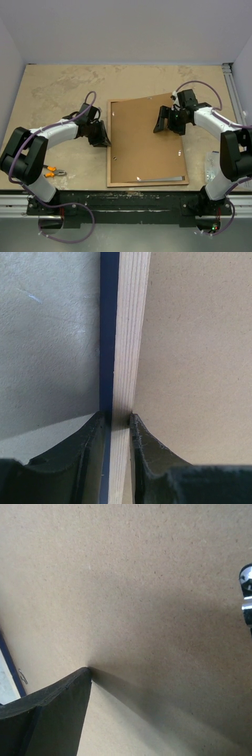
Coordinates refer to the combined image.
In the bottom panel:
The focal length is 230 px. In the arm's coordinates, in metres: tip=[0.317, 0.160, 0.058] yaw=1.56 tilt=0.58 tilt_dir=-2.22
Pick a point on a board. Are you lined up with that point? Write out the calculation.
Board: at (135, 582)
Spot straight below the gripper: (148, 673)
Error right in the picture ≈ 0.006 m (as if seen from straight overhead; perspective puts the point's pixel left of the landing spot)
Error up in the picture ≈ 0.067 m
Picture right, in the arm's axes = (cos(yaw), sin(yaw)) = (cos(1.56), sin(1.56)) = (0.011, 1.000)
Picture up, in the arm's axes = (-sin(yaw), cos(yaw)) = (-1.000, 0.011)
Move = error right × picture right + error up × picture up = 0.006 × (0.011, 1.000) + 0.067 × (-1.000, 0.011) = (-0.067, 0.007) m
New position = tip + move = (0.317, 0.160) + (-0.067, 0.007) = (0.250, 0.167) m
Distance to move = √((-0.067)² + 0.007²) = 0.067 m
Lined up (within 0.02 m)? 0.067 ≥ 0.02, so no
